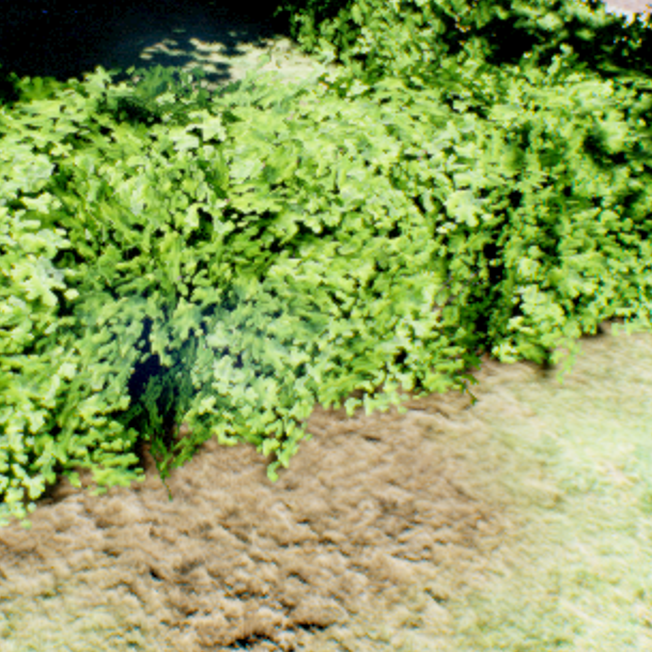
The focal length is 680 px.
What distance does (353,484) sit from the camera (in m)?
4.90

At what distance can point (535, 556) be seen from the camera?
484 cm

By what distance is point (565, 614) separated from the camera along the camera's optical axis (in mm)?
4593

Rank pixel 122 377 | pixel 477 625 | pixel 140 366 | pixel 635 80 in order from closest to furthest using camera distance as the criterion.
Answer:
1. pixel 122 377
2. pixel 477 625
3. pixel 140 366
4. pixel 635 80

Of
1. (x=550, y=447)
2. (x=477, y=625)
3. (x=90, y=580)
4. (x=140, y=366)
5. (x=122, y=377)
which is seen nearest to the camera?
(x=122, y=377)

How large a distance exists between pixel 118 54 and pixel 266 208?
8749 millimetres

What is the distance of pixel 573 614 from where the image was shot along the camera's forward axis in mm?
4609

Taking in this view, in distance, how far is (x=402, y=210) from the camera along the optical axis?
4.07 m

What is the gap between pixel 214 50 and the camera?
11523 mm

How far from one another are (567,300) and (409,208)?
224 cm

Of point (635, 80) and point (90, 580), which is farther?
point (635, 80)

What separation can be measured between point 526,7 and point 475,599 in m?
6.53

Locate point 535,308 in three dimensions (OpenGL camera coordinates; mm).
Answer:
(1508, 198, -5601)

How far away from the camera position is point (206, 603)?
402 cm

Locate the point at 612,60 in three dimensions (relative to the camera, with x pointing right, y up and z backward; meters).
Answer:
(2.45, 2.36, -6.18)

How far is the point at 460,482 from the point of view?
16.9ft

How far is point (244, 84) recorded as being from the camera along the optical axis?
13.7ft

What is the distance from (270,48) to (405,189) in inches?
371

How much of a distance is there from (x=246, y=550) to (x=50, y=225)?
2299 mm

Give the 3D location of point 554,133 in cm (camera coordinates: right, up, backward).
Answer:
(154, 137, -494)

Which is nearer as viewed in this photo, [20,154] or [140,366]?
[20,154]

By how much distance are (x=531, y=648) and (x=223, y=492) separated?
184 cm
